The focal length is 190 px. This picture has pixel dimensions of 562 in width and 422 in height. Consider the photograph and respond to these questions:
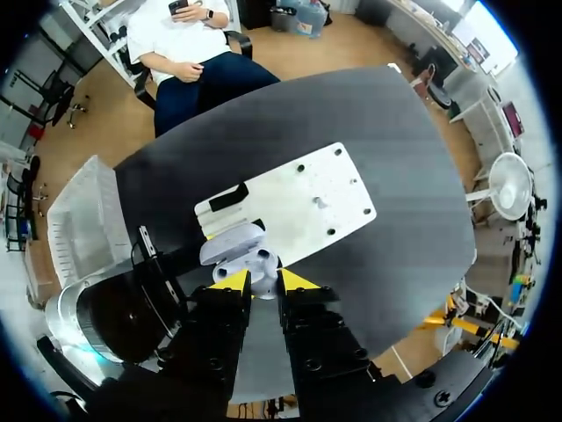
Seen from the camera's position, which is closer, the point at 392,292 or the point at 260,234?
the point at 260,234

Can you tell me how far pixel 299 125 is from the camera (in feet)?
1.100

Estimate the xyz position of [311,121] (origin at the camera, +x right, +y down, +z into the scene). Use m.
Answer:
(0.080, -0.164, 0.336)

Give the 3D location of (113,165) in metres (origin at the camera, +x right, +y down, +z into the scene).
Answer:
(-1.321, -0.331, 1.122)

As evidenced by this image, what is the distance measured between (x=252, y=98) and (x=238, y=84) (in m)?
0.393

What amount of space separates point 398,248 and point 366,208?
4.60 inches

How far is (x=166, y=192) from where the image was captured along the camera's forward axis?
0.322 m

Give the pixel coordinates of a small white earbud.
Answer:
(265, 285)

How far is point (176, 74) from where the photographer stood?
0.562m

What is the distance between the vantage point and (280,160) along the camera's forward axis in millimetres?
327

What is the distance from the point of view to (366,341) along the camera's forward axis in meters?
0.285

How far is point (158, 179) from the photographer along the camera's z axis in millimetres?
325

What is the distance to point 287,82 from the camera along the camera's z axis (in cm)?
34.9

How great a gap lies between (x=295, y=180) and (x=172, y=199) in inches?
9.12

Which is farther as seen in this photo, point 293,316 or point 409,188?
point 409,188

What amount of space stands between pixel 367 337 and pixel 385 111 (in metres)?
0.518

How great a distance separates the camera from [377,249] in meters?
0.307

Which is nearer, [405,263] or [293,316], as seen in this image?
[293,316]
